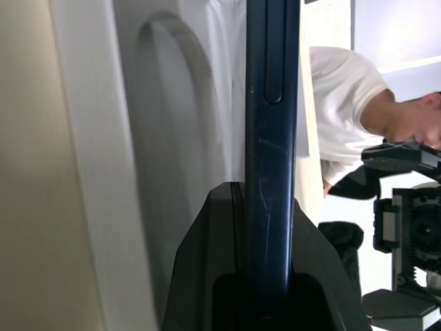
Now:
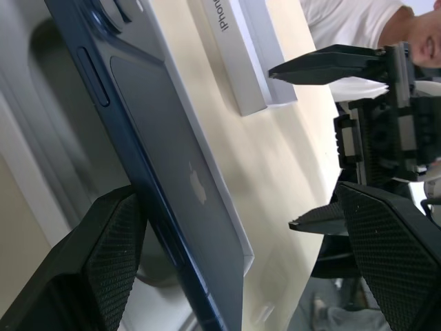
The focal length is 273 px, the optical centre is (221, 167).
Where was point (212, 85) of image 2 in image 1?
hidden
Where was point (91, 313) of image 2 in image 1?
on the gripper
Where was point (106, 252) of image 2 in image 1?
on the gripper
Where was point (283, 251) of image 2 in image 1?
hidden
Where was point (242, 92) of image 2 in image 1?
hidden
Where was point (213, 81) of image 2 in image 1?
hidden
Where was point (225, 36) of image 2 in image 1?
hidden
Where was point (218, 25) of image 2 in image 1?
hidden
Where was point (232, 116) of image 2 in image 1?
hidden
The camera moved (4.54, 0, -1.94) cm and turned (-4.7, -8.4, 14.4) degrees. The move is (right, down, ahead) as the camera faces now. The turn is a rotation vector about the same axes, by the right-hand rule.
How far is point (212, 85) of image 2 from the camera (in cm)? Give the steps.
In image 1: hidden, so can't triangulate
Depth by eye: about 21.9 cm
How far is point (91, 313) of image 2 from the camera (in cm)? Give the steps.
In image 1: it moves with the camera, so can't triangulate
Depth by eye: about 5.9 cm
